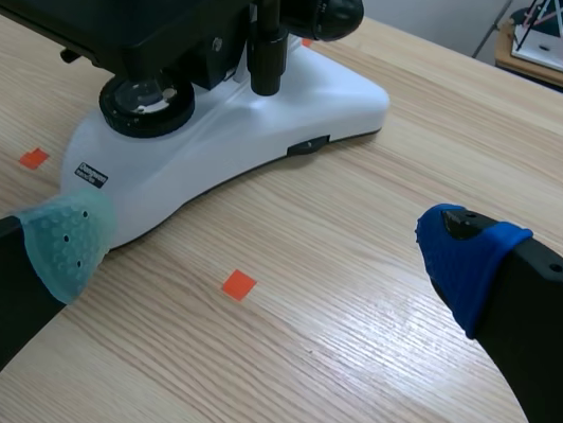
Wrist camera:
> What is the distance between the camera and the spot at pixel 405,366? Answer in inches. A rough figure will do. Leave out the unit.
11
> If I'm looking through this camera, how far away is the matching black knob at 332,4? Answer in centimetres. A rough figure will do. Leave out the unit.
29
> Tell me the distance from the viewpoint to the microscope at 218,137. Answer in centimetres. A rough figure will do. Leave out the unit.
31
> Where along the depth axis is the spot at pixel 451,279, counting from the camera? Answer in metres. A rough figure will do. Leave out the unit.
0.10
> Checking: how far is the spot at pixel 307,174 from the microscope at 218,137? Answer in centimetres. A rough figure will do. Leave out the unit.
10
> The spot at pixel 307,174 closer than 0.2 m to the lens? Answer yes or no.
No
